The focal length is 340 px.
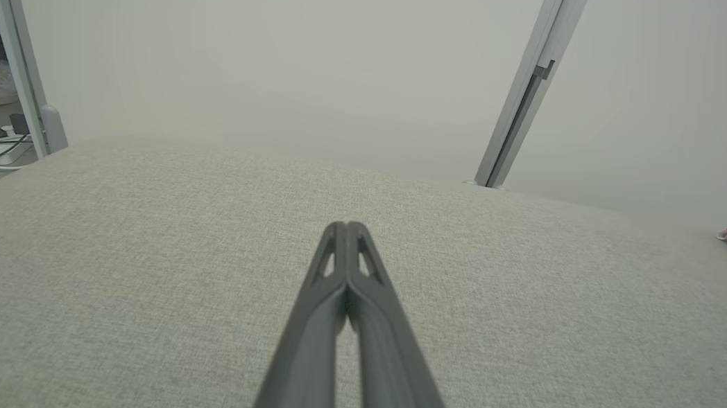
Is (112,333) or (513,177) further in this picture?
(513,177)

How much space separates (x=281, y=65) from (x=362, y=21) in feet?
0.59

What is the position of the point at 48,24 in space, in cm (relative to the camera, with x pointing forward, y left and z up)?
(65.9, 65.2, 37.4)

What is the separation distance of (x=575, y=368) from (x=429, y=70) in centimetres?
56.8

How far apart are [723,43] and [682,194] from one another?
0.32 m

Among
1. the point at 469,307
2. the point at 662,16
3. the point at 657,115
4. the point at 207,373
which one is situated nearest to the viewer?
the point at 207,373

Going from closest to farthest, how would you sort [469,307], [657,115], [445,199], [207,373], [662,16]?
[207,373], [469,307], [445,199], [662,16], [657,115]

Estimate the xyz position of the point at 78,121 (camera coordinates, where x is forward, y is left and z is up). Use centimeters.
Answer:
(77.0, 67.7, 19.7)

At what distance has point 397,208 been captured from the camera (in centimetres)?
35.1

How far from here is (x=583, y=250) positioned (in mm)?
336

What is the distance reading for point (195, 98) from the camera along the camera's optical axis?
71.9 centimetres

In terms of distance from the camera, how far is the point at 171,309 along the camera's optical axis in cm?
20.6

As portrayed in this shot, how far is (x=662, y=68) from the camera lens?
2.017 feet

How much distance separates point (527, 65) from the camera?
0.64 m

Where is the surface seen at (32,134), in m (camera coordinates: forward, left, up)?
(0.826, 0.855, 0.182)

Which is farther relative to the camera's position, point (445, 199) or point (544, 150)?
point (544, 150)

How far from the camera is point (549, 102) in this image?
667 millimetres

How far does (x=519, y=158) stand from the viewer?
733 millimetres

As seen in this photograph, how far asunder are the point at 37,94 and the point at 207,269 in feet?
2.89

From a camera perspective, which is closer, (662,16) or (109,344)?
(109,344)

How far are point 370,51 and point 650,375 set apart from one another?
0.61m

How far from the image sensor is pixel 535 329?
238 millimetres

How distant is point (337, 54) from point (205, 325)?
58.0 cm
